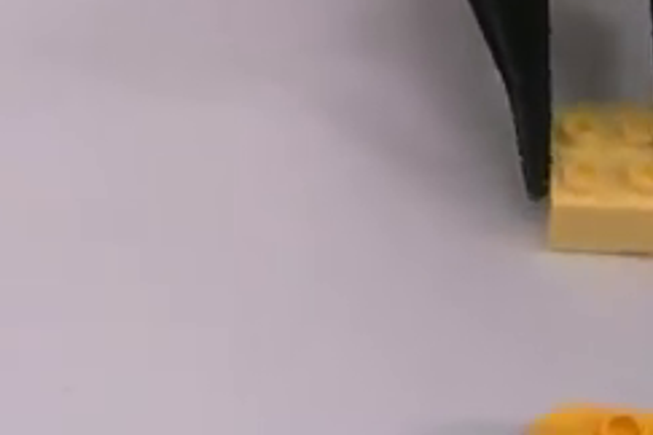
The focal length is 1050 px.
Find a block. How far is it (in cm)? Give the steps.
Pixel: (614, 175)
Edges: (615, 106), (615, 253)
Size in the image = 253 - 106 = 147 px
True size ≈ 4.0 cm
Distance = focal length * true size / size in the image = 1050 * 4.0 / 147 = 28.6 cm
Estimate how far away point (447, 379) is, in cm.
25.3
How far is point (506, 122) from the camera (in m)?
0.314
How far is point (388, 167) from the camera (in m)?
0.302
